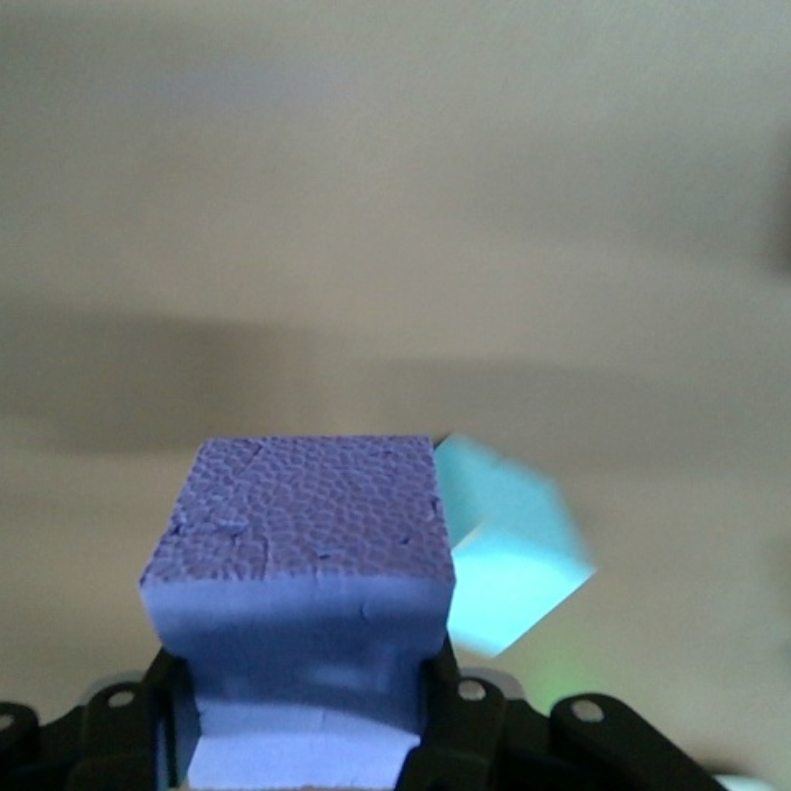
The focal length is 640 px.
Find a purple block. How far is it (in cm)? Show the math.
Position in the image: (297, 577)
Opposite edges: (149, 614), (447, 611)
Size in pixels = √((447 - 149)² + (614 - 611)²) = 298 px
Physical size ≈ 5.8 cm
Depth = focal length · physical size / size in pixels = 640 · 5.8 / 298 = 12.5 cm
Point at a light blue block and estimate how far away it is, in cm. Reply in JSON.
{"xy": [521, 559], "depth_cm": 25.8}
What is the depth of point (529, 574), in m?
0.263
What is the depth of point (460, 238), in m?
0.242
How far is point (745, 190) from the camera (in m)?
0.238
